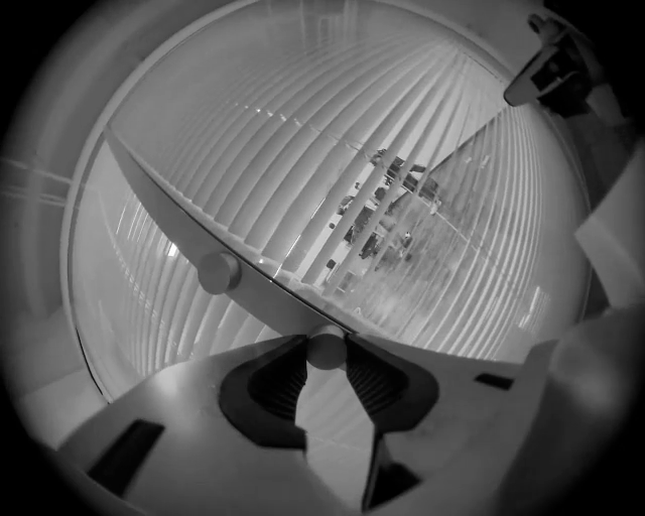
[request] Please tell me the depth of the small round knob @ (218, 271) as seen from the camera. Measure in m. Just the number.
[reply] 0.100
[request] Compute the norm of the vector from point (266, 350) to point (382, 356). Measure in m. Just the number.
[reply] 0.058
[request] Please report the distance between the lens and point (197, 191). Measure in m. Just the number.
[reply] 0.136
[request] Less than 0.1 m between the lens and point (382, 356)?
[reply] Yes
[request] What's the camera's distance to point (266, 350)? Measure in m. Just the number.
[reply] 0.069
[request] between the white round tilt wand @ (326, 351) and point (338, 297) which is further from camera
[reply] point (338, 297)
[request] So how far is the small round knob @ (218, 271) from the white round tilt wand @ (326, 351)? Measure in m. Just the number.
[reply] 0.096
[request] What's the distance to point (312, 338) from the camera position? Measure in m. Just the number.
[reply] 0.093
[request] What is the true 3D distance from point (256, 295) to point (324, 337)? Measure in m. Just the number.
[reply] 0.056
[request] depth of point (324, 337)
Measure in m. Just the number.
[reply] 0.092
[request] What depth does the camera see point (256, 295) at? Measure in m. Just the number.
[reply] 0.104
